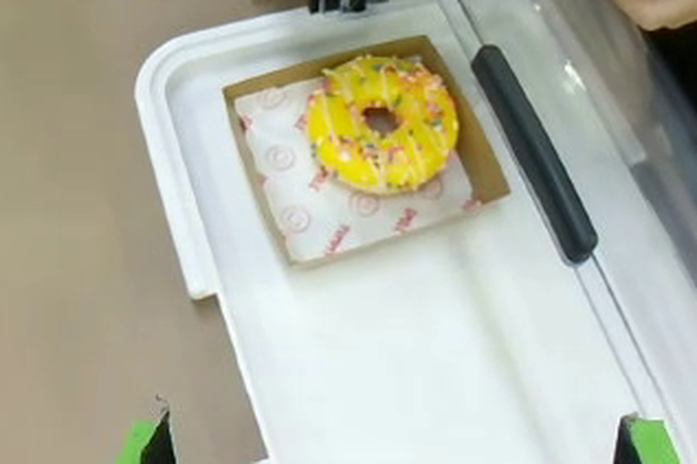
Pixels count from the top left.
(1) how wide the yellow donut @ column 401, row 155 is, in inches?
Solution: about 3.6 in
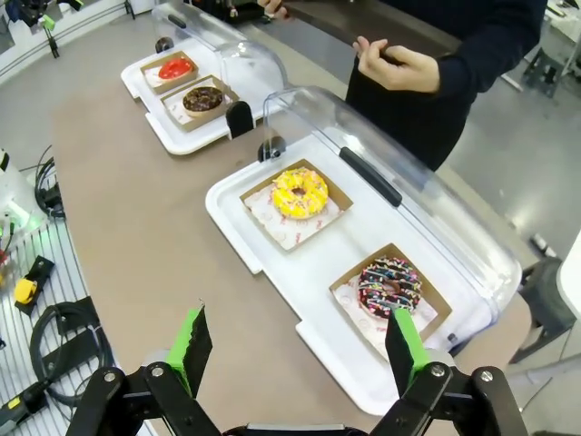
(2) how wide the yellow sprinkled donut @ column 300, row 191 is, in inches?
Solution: about 3.7 in
